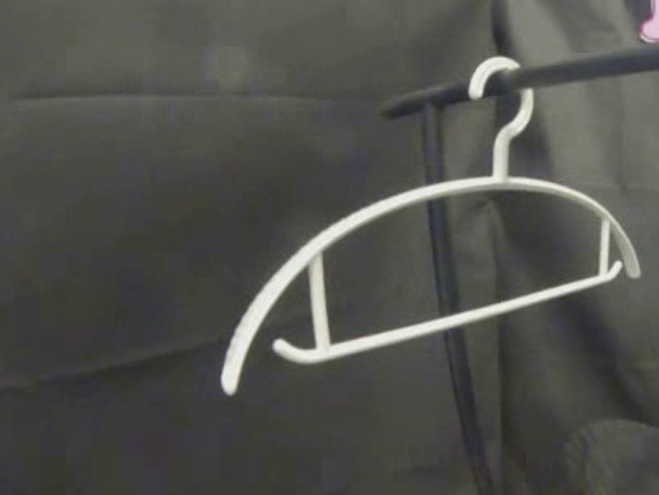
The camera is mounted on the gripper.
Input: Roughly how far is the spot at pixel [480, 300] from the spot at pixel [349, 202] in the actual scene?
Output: 15.6 inches.
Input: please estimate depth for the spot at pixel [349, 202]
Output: 36.8 inches.
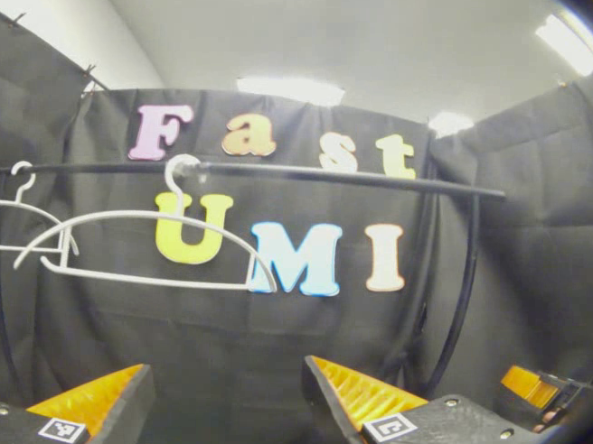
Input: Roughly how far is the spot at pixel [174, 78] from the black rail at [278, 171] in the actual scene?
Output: 137.8 inches.
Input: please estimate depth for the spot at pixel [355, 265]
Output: 48.4 inches.
